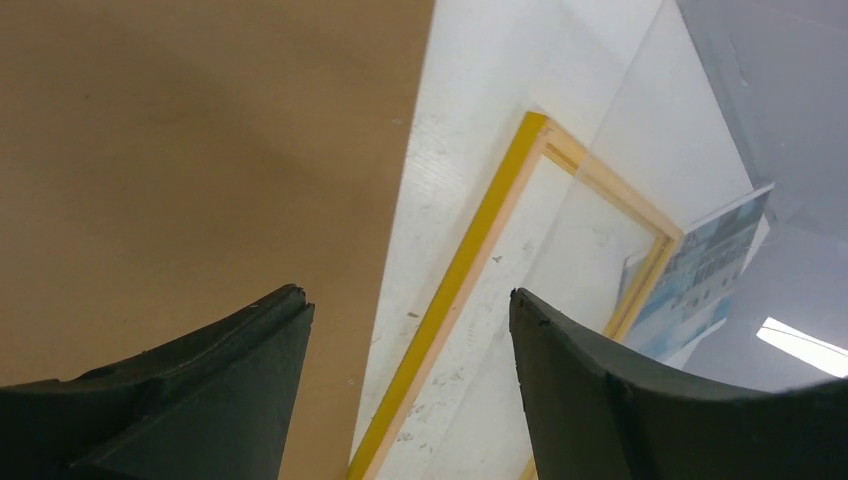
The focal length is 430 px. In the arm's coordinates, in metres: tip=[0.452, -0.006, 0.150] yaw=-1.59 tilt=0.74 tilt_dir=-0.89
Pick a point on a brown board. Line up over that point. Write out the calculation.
Brown board: at (151, 150)
Spot straight below the gripper: (280, 191)
Gap right in the picture: about -0.060 m
Gap up in the picture: about 0.032 m
Picture right, in the arm's axes = (cos(yaw), sin(yaw)) = (cos(-1.59), sin(-1.59)) = (-0.019, -1.000)
Picture up, in the arm's axes = (-sin(yaw), cos(yaw)) = (1.000, -0.019)
Move = gap right * picture right + gap up * picture up = -0.060 * (-0.019, -1.000) + 0.032 * (1.000, -0.019) = (0.033, 0.059) m
Goal = tip + move = (0.452, -0.006) + (0.033, 0.059) = (0.485, 0.053) m
Length of the move = sqrt(0.033^2 + 0.059^2) = 0.068 m
Lined up to begin with (within 0.02 m)? 0.068 >= 0.02, so no
